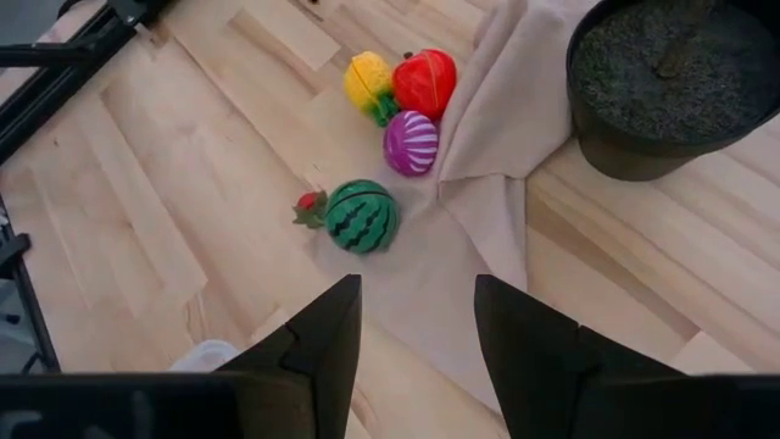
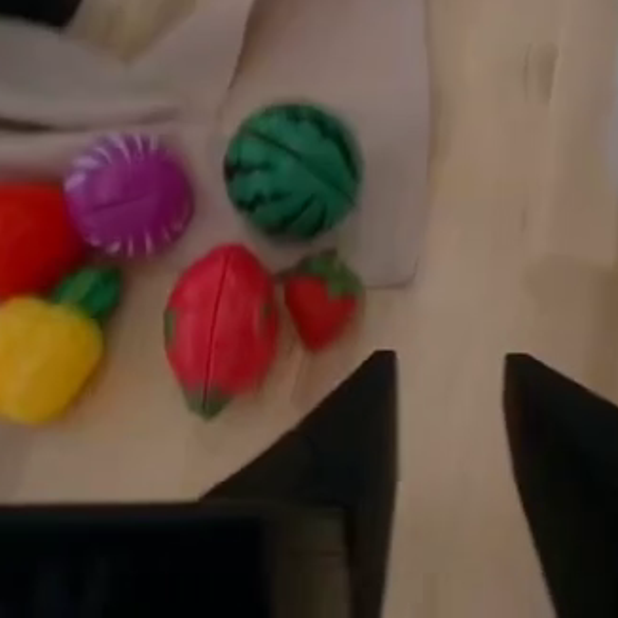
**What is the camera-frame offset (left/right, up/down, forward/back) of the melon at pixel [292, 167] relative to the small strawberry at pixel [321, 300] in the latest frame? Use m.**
0.01 meters to the left / 0.05 meters up / 0.01 meters back

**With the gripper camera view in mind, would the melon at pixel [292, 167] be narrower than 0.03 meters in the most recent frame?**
no

